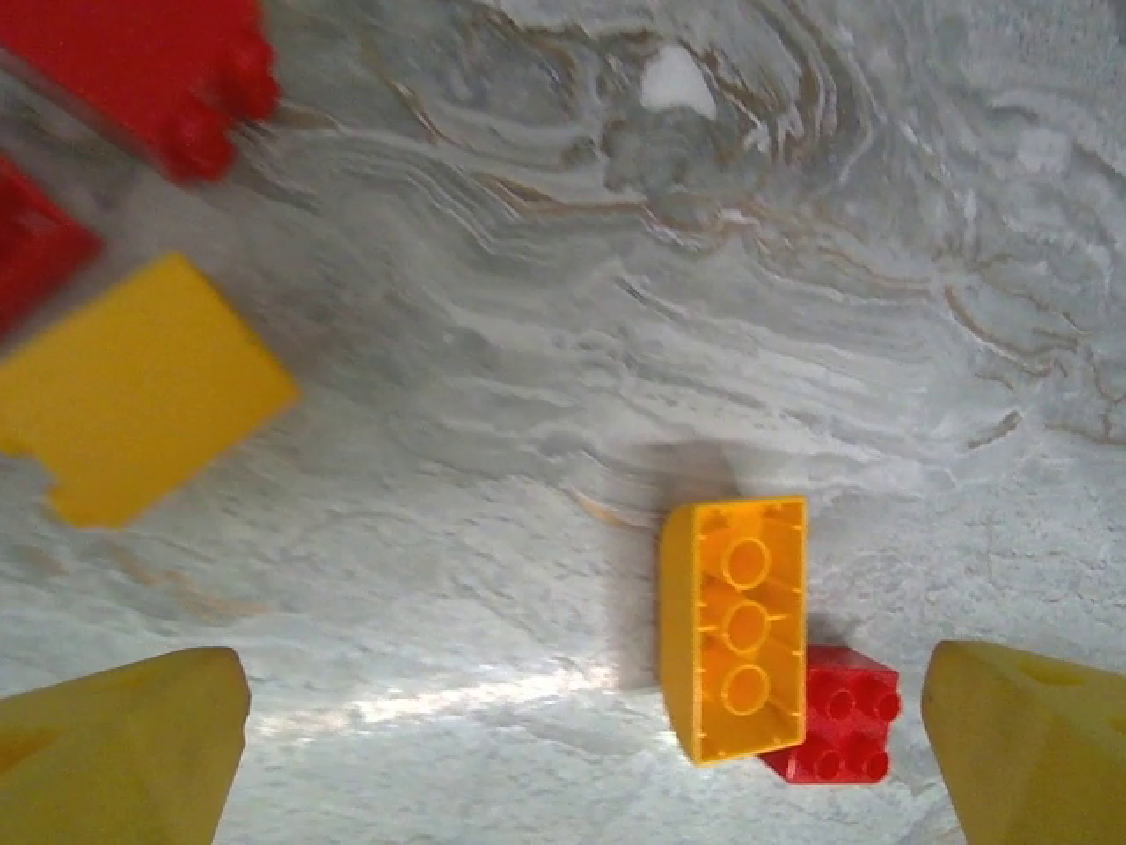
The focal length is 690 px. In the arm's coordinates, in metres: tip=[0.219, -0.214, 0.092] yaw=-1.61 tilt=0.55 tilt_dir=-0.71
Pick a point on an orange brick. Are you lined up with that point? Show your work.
Orange brick: at (738, 624)
Spot straight below the gripper: (465, 563)
Gap right in the picture ≈ 0.067 m
Gap up in the picture ≈ -0.018 m
Picture right, in the arm's axes = (cos(yaw), sin(yaw)) = (cos(-1.61), sin(-1.61)) = (-0.039, -0.999)
Picture up, in the arm's axes = (-sin(yaw), cos(yaw)) = (0.999, -0.039)
Move = gap right × picture right + gap up × picture up = 0.067 × (-0.039, -0.999) + (-0.018) × (0.999, -0.039) = (-0.021, -0.066) m
Target = tip + move = (0.219, -0.214) + (-0.021, -0.066) = (0.198, -0.280) m
Length of the move = √((-0.021)² + (-0.066)²) = 0.069 m
Lined up (within 0.02 m)? 0.069 ≥ 0.02, so no
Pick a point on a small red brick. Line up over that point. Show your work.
Small red brick: at (836, 713)
Spot straight below the gripper: (465, 563)
Gap right in the picture ≈ 0.094 m
Gap up in the picture ≈ -0.043 m
Picture right, in the arm's axes = (cos(yaw), sin(yaw)) = (cos(-1.61), sin(-1.61)) = (-0.039, -0.999)
Picture up, in the arm's axes = (-sin(yaw), cos(yaw)) = (0.999, -0.039)
Move = gap right × picture right + gap up × picture up = 0.094 × (-0.039, -0.999) + (-0.043) × (0.999, -0.039) = (-0.047, -0.092) m
Target = tip + move = (0.219, -0.214) + (-0.047, -0.092) = (0.172, -0.306) m
Length of the move = √((-0.047)² + (-0.092)²) = 0.103 m
Lined up to begin with (within 0.02 m)? 0.103 ≥ 0.02, so no
